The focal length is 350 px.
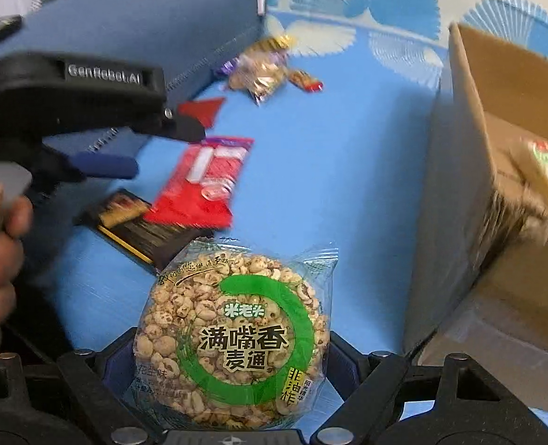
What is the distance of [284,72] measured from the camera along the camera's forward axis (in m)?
0.422

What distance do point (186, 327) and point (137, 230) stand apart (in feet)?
0.570

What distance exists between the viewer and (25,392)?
0.057 metres

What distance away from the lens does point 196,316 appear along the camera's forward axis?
0.350 feet

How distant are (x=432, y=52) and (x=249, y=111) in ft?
1.244

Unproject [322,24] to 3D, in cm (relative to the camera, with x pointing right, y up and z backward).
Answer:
(10.0, 37.6, -58.2)

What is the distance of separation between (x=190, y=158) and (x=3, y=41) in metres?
0.219

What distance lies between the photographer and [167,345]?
104 mm

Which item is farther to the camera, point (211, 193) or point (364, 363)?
point (211, 193)

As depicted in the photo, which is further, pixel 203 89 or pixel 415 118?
pixel 203 89

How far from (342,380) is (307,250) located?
0.178m

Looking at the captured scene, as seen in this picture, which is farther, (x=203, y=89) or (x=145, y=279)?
(x=203, y=89)

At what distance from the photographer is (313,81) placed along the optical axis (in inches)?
17.49

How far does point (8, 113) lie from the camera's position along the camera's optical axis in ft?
0.371

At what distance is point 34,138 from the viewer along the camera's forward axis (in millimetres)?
142

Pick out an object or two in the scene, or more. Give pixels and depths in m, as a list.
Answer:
- dark packet [138, 229]: 0.259 m
- cardboard box [517, 127]: 0.360 m
- round puffed-grain cake [232, 337]: 0.104 m

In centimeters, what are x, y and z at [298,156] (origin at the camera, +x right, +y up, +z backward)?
(2.6, 6.8, -35.6)

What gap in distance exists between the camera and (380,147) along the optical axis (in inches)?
14.59
